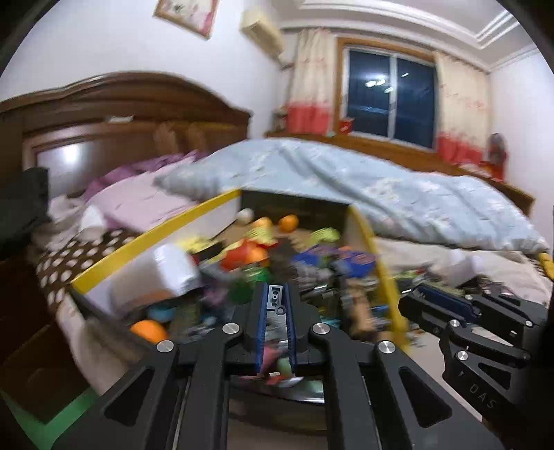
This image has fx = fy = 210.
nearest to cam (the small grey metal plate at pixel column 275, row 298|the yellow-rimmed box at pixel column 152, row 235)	small grey metal plate
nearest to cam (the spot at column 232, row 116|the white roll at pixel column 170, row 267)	white roll at pixel column 170, row 267
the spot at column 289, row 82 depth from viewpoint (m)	2.354
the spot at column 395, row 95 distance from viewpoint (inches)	82.4
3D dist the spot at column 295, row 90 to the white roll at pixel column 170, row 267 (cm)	275.9
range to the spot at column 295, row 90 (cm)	223.1
